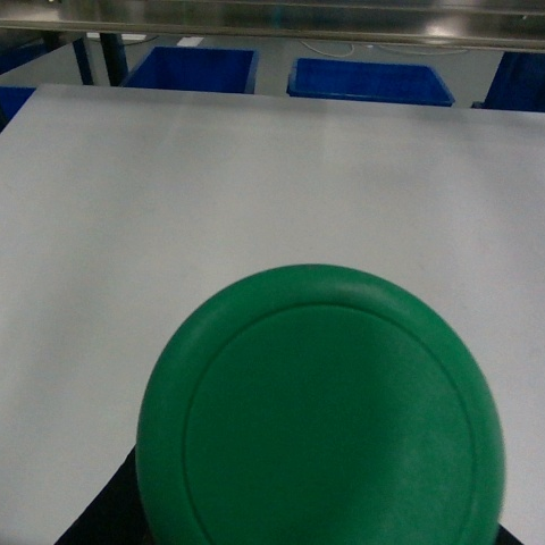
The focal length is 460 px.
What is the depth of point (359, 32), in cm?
47.4
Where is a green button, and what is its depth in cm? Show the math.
Pixel: (321, 412)
Endpoints: (142, 404), (495, 404)
Size in the image = 495 − 142 = 353 px
Real size ≈ 5.6 cm
Depth = focal length × real size ÷ size in the image = 460 × 5.6 ÷ 353 = 7.3 cm
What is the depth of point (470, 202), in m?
0.437
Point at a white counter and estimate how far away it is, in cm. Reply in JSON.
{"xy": [82, 227], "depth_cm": 42.5}
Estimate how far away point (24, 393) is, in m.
0.320
